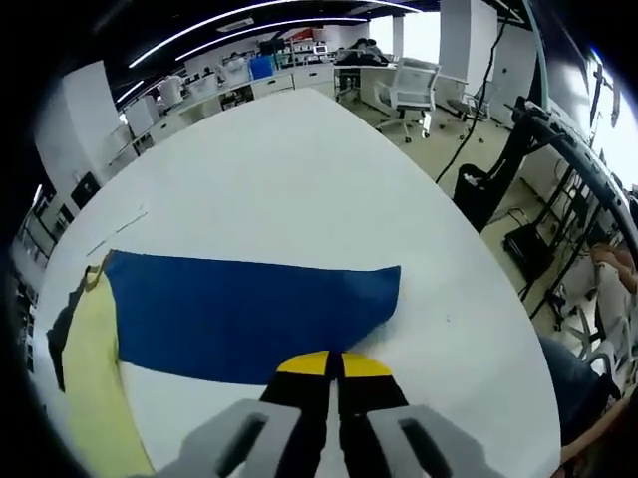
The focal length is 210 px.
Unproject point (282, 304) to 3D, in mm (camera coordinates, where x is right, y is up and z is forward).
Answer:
(-38, -40, 163)

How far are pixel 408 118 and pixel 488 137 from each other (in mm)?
1311

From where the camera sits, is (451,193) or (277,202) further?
(451,193)

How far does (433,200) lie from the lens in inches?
8.88

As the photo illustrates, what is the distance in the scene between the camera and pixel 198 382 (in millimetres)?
131

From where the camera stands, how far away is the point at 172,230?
24.3 cm

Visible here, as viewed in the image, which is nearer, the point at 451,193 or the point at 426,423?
the point at 426,423

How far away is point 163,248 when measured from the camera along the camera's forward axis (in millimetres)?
224

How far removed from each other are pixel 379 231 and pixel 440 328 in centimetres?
10.9

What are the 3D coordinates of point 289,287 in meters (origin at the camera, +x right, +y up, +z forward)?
(-0.034, -0.027, 0.173)

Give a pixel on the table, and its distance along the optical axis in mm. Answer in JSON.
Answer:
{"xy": [289, 169], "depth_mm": 285}

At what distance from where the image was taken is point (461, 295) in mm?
158

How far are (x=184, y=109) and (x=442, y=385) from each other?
8.002ft

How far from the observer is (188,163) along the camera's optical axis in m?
0.37

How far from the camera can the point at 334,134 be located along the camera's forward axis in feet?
1.13

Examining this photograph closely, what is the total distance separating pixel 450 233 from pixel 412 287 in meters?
0.08

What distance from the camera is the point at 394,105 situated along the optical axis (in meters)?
1.48

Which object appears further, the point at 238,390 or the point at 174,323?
the point at 174,323
